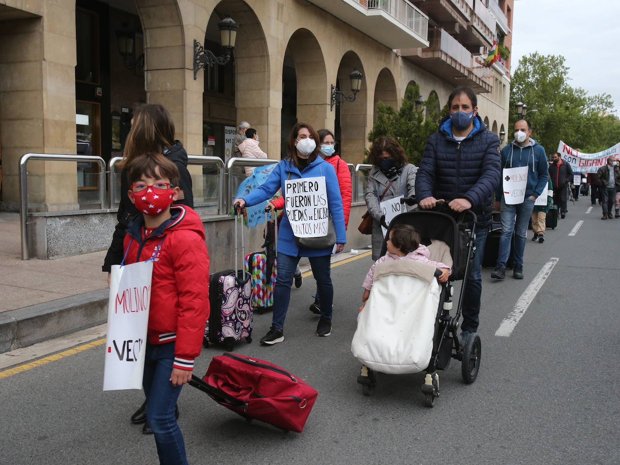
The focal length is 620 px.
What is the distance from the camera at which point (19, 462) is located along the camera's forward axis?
11.1 feet

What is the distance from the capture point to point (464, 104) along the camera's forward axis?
4.97 m

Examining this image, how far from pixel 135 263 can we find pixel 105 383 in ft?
1.84

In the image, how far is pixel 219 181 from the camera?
30.8ft

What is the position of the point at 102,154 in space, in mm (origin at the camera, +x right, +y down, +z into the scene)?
(-5948, -2237, 17858)

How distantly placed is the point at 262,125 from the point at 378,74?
34.2ft

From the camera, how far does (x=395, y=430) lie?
383 centimetres

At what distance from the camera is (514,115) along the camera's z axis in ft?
232

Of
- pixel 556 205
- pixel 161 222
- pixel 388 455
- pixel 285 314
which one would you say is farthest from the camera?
pixel 556 205

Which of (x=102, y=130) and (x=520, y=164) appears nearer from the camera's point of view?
(x=520, y=164)

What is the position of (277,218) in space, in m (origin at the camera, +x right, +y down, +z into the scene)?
(-0.39, -0.17, 7.44)

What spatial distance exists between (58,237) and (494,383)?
238 inches

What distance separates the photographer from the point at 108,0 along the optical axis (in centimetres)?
1756

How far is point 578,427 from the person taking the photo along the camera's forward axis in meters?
3.89

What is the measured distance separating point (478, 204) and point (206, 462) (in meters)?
2.85

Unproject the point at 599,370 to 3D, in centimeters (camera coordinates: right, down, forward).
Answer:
(234, 111, 503)

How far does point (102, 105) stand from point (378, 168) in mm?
13390

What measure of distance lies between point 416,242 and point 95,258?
18.0ft

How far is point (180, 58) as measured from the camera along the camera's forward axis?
596 inches

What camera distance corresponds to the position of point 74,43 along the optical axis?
497 inches

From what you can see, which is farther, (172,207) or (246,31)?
(246,31)

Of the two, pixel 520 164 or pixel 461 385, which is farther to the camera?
pixel 520 164

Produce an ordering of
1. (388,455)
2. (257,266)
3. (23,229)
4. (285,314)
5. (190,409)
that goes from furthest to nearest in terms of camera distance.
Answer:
(23,229)
(257,266)
(285,314)
(190,409)
(388,455)
